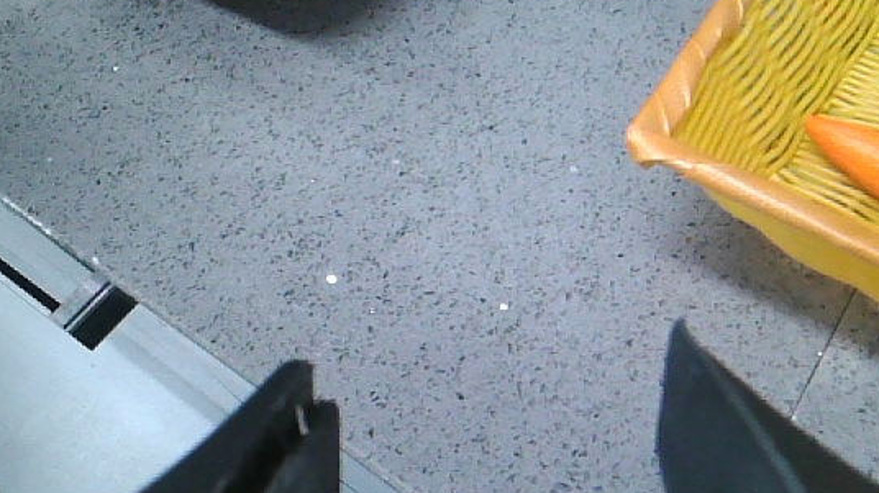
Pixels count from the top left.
1. Sideways adjustment for the yellow basket near (730, 146)? (Unit: cm) No need to be exact. Spell it out.
right: nine centimetres
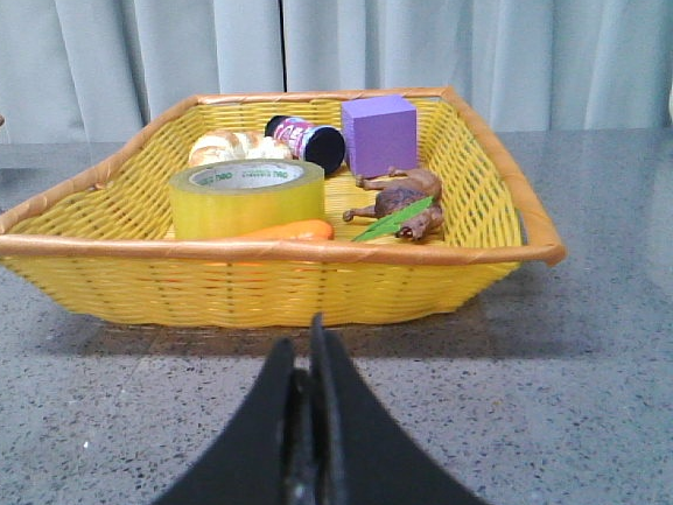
2. Sideways adjustment for the bread roll? (Unit: cm) No need to be exact. Spell it out.
left: seven centimetres
